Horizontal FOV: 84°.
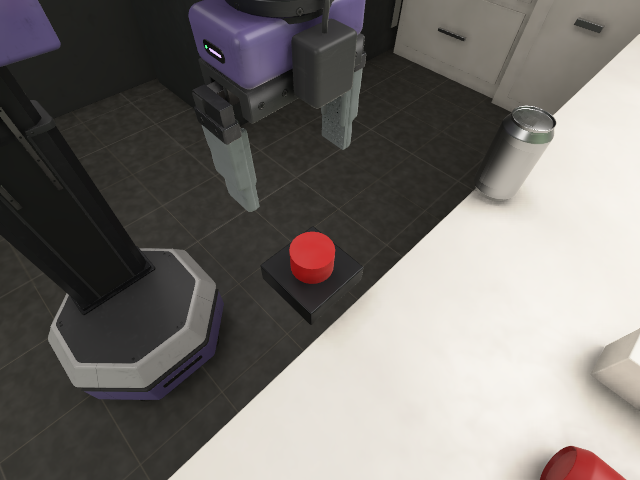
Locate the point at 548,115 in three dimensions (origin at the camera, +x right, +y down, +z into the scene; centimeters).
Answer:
(30.0, -16.4, 46.7)

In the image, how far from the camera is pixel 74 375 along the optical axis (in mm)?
1028

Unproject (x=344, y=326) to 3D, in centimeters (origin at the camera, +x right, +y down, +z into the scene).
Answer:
(2.9, 10.2, 41.9)

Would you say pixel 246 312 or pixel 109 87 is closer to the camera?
pixel 246 312

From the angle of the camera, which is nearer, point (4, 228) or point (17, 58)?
point (17, 58)

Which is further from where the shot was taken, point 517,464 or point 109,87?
point 109,87

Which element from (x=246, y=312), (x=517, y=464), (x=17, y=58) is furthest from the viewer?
(x=246, y=312)

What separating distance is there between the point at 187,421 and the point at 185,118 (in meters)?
1.69

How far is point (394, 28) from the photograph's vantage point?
2.61 m

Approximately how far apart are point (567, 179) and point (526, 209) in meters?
0.11

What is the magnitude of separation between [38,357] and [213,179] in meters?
1.03

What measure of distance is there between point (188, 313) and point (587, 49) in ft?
7.39

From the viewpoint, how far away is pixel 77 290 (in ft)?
3.43

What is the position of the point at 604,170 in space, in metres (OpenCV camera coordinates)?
(0.478, -0.117, 0.597)

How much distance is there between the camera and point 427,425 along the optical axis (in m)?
0.36

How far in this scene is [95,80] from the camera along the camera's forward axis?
2140 mm

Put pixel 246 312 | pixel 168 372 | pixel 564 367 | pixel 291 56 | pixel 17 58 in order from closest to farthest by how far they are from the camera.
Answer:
1. pixel 291 56
2. pixel 564 367
3. pixel 17 58
4. pixel 168 372
5. pixel 246 312

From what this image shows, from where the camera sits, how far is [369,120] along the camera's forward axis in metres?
2.17

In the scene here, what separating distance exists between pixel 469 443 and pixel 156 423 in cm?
112.5

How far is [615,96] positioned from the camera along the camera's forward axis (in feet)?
2.41

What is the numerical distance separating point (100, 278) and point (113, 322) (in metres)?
0.14

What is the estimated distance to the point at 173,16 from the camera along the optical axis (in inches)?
68.35

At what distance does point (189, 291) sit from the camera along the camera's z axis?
1166mm
